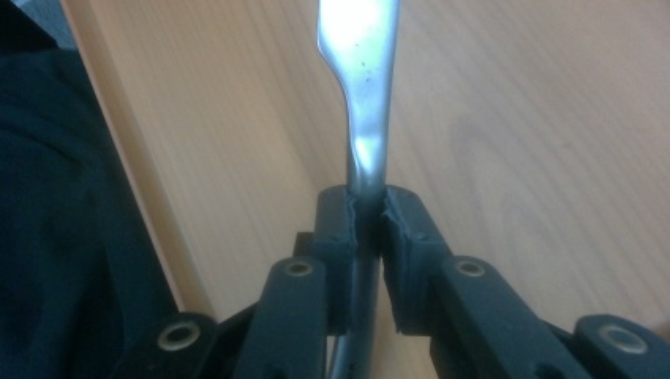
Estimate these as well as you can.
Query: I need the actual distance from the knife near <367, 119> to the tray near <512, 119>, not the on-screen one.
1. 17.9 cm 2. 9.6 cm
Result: 2
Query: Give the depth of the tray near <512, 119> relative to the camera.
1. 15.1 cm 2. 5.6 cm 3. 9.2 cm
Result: 1
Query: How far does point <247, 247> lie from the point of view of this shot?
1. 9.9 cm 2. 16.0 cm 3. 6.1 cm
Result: 2
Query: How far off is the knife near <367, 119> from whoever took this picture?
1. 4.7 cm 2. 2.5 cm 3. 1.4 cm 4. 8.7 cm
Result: 4
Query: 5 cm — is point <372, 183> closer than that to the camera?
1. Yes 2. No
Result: 2
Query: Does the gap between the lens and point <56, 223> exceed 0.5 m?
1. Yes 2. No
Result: 2
